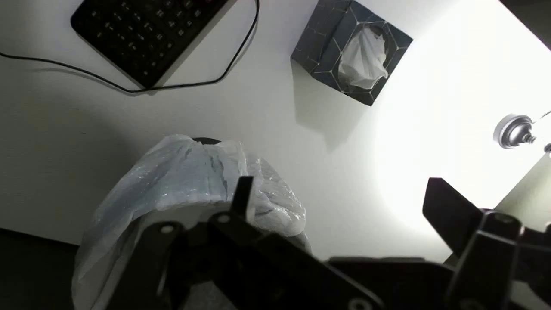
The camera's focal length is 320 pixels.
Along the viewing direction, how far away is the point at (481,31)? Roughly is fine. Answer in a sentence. In this image, the depth of the point at (481,31) is roughly 0.61 meters.
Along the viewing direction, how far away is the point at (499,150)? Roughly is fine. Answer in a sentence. In this image, the depth of the point at (499,150) is roughly 0.76 meters.
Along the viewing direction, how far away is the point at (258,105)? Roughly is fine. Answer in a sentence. In this image, the depth of the point at (258,105) is roughly 0.58 meters.
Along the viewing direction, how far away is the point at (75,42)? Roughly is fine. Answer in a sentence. In this image, the depth of the point at (75,42) is roughly 0.47 meters.
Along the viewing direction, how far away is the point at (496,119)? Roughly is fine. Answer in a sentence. In this image, the depth of the point at (496,119) is roughly 0.72 meters.
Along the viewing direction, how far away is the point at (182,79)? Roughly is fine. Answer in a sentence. In this image, the depth of the point at (182,79) is roughly 0.53 meters.
